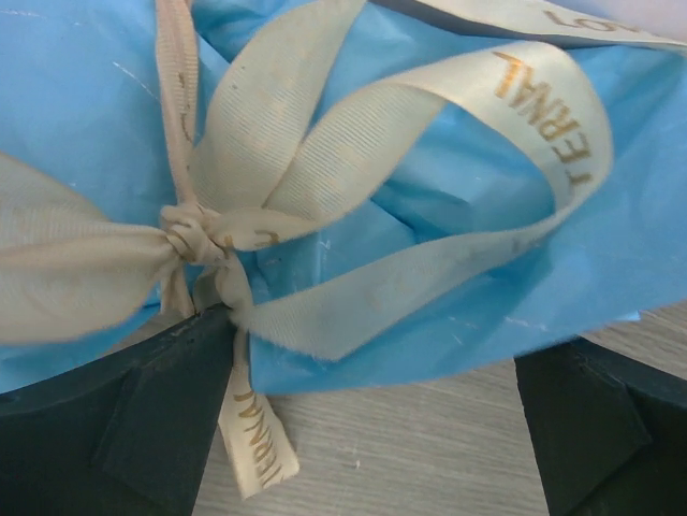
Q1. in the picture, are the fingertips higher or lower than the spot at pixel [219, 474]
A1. higher

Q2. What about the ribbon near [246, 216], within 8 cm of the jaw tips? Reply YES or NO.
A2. YES

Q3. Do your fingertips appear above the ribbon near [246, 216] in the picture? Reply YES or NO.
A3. NO

